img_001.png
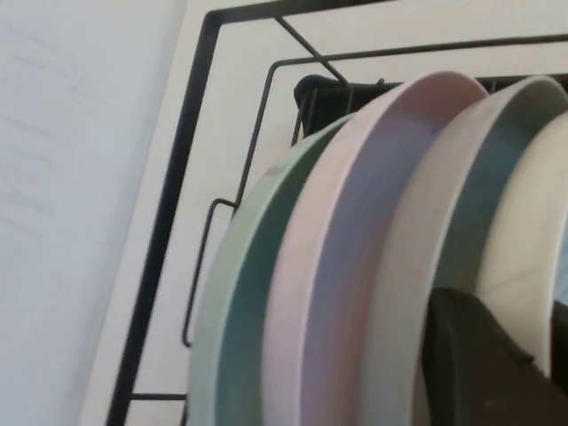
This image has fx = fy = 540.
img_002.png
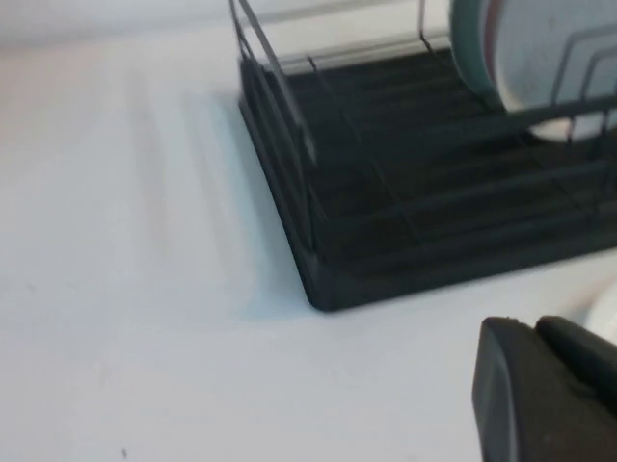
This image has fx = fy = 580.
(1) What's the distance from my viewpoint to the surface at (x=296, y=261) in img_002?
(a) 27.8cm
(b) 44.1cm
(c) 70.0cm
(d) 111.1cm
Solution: (b) 44.1cm
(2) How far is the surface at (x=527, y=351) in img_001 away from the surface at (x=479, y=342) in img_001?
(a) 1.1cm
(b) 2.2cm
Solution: (a) 1.1cm
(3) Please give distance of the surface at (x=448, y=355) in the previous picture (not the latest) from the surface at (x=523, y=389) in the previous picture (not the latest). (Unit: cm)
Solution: 1.6cm
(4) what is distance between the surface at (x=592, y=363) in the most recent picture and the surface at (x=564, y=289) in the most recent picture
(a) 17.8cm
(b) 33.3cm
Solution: (b) 33.3cm
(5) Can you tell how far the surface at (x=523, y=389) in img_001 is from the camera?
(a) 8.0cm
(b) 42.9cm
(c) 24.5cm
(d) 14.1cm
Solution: (a) 8.0cm
